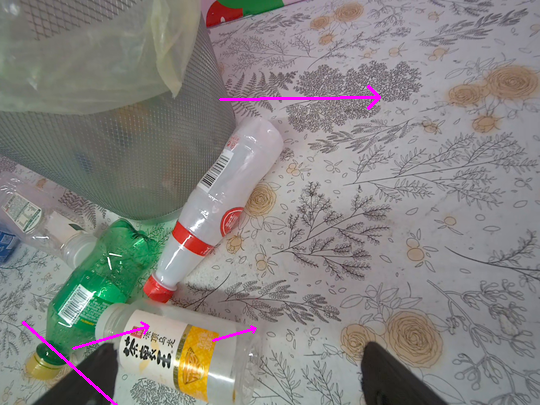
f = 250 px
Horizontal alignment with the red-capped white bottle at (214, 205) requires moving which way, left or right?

left

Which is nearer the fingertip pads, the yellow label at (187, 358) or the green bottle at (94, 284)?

the yellow label

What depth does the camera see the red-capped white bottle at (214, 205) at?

249 mm

